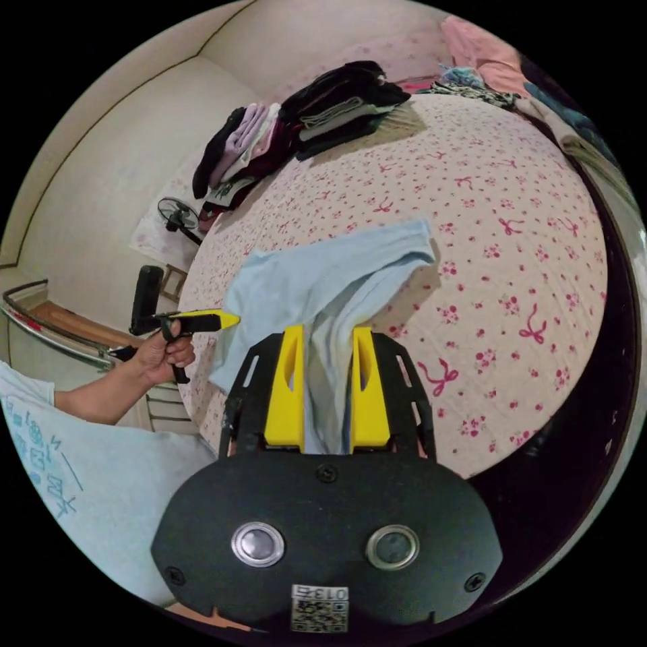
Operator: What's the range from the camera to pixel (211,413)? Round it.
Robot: 26 centimetres.
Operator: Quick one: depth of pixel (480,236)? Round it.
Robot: 12 centimetres.
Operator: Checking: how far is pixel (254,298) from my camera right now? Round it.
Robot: 26 centimetres.
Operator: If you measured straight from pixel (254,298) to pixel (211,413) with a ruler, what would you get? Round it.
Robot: 20 centimetres.
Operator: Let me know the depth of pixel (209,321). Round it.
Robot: 23 centimetres.
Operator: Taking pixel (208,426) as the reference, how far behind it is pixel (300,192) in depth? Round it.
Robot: 7 centimetres.
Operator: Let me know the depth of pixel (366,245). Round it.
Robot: 17 centimetres.
